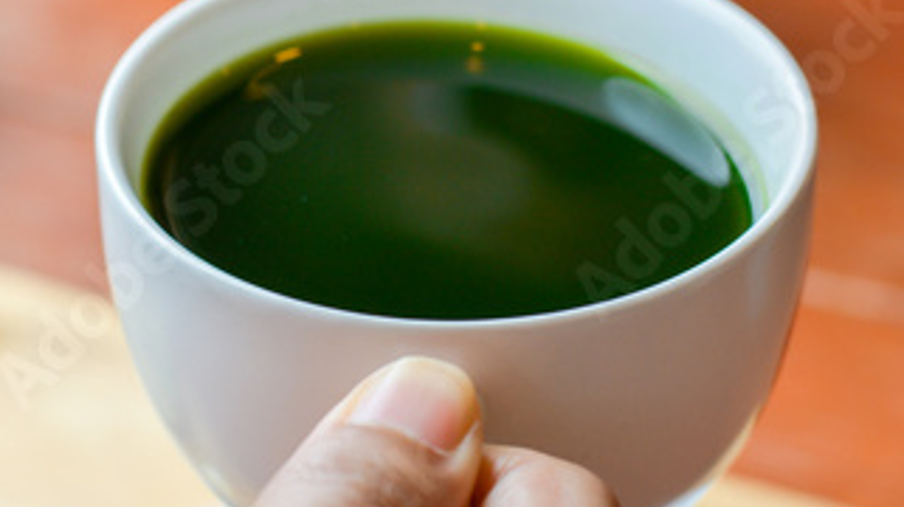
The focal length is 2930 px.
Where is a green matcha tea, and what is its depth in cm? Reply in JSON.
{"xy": [443, 176], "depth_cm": 41.0}
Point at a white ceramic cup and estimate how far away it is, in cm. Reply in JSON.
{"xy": [525, 370], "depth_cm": 36.2}
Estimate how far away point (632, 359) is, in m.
0.36
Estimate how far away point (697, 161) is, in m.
0.41
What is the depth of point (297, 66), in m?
0.42
